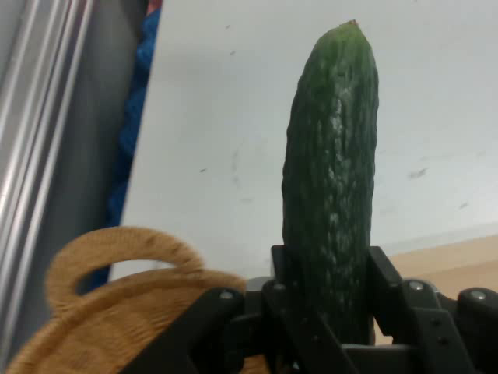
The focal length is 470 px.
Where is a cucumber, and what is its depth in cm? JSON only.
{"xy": [329, 167], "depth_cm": 15.6}
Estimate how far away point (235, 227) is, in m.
0.43
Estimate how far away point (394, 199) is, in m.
0.42
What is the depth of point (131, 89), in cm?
72.6
